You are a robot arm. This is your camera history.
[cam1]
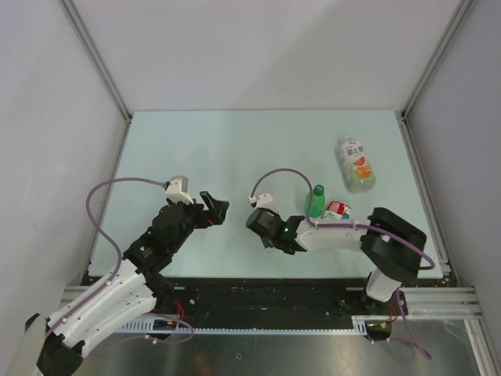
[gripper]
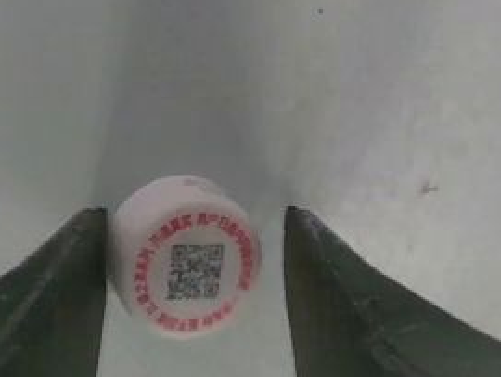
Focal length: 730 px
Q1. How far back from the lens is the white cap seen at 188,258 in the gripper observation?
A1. It's about 140 mm away.

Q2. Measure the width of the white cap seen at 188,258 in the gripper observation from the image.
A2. Around 30 mm across.

